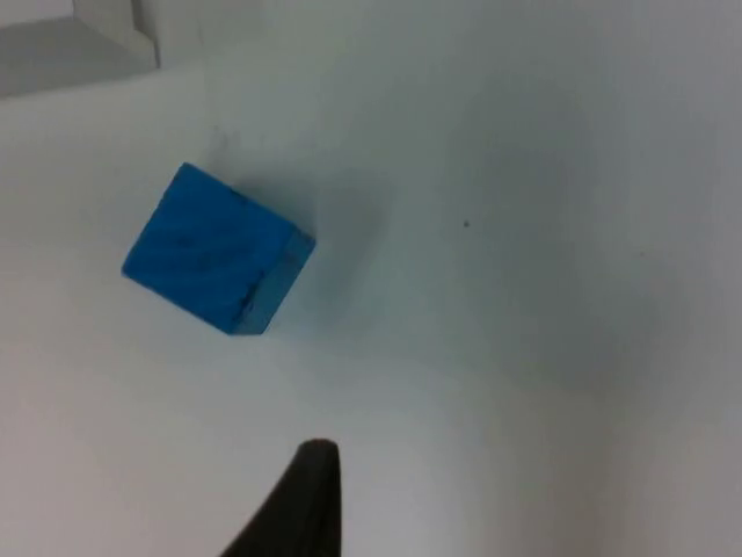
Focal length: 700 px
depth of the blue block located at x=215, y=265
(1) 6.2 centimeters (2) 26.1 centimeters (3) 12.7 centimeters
(2) 26.1 centimeters
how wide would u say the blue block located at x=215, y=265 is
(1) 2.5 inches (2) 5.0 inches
(1) 2.5 inches
